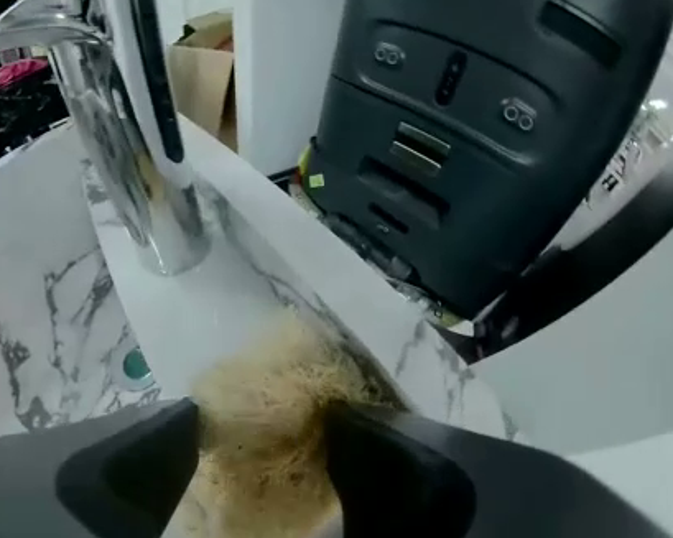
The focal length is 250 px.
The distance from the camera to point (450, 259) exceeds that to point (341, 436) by 43.8 cm.
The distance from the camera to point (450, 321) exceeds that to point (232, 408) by 52.5 cm.
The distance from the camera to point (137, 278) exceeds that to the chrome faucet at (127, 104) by 4.1 cm.
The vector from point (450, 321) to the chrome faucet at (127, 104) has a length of 68.3 cm.
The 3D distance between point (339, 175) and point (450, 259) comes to 30.7 cm.
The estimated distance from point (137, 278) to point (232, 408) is 9.0 cm.
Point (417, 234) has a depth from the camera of 54.0 cm.
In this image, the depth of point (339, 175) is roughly 58.4 cm.
